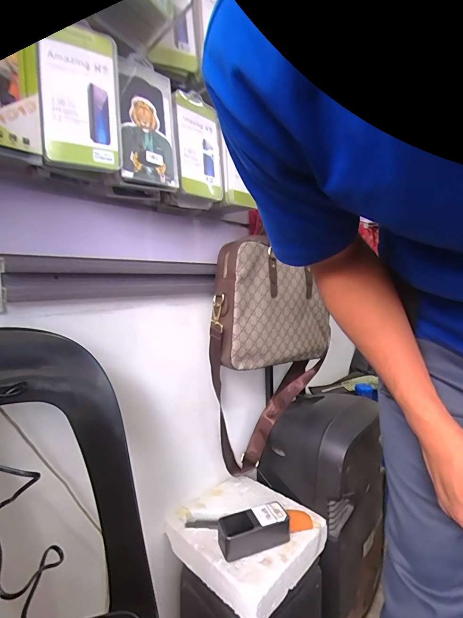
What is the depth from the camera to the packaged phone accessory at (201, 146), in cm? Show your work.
Edge pixels: (194, 92), (204, 199)
Real size across the line of sight ≈ 18.8 cm
Size in pixels = √((204 − 194)² + (199 − 92)²) = 107 px
Focal length ≈ 320 px
Depth = focal length × real size / size in pixels = 320 × 18.8 / 107 = 56.2 cm
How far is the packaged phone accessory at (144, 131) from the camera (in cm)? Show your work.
Edge pixels: (145, 63), (148, 186)
Real size across the line of sight ≈ 18.3 cm
Size in pixels = √((148 − 145)² + (186 − 63)²) = 123 px
Depth = focal length × real size / size in pixels = 320 × 18.3 / 123 = 47.6 cm
